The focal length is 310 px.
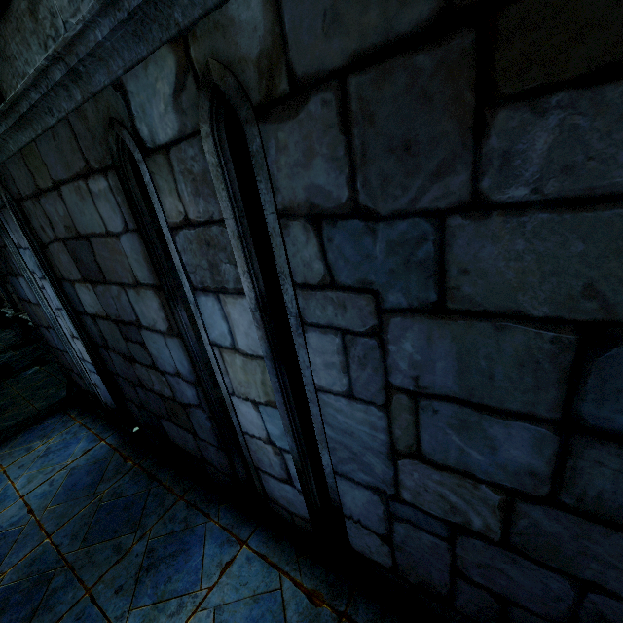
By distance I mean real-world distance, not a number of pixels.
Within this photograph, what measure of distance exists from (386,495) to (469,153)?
202 centimetres

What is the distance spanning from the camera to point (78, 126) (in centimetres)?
217

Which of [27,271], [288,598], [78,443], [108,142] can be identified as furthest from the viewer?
[78,443]

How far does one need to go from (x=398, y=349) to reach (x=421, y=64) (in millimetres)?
1089

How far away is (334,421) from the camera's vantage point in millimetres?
2010

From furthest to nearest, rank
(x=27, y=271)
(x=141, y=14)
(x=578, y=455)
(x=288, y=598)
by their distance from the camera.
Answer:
(x=27, y=271)
(x=288, y=598)
(x=141, y=14)
(x=578, y=455)

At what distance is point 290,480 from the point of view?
8.92ft

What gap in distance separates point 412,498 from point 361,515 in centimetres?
59

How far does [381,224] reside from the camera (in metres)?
1.27

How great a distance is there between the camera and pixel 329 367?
5.92 feet

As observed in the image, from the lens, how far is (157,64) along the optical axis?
61.3 inches

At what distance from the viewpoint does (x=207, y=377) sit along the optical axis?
2.79m

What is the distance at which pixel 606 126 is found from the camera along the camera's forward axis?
0.82 meters

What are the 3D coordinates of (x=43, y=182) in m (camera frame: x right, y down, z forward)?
(-2.48, -1.19, 2.88)

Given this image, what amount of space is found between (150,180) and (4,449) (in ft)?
20.0

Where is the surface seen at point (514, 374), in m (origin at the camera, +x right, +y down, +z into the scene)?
(0.81, 0.25, 1.24)

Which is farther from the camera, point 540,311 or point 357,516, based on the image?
point 357,516

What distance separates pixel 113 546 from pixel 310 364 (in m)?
3.39

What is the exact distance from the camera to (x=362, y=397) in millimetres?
1775

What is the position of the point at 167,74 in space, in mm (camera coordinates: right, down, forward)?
(-709, -1170, 1538)

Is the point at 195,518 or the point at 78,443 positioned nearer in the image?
the point at 195,518

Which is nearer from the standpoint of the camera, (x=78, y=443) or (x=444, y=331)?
(x=444, y=331)

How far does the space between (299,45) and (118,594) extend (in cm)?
441
